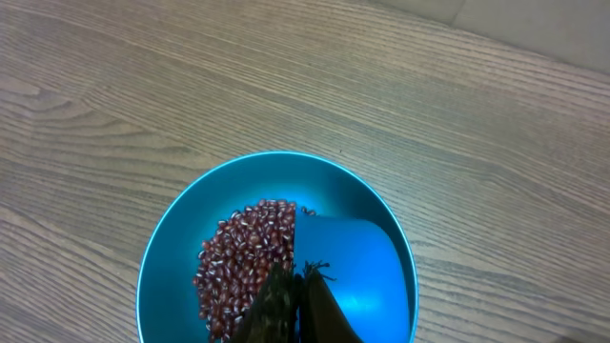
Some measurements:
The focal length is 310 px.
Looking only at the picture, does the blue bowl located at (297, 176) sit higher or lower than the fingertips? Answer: higher
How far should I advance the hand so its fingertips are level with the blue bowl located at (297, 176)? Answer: 13.7 cm
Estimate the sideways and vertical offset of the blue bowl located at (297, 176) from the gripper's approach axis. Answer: 0.4 cm left / 3.0 cm down
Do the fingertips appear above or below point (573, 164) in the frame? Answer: below
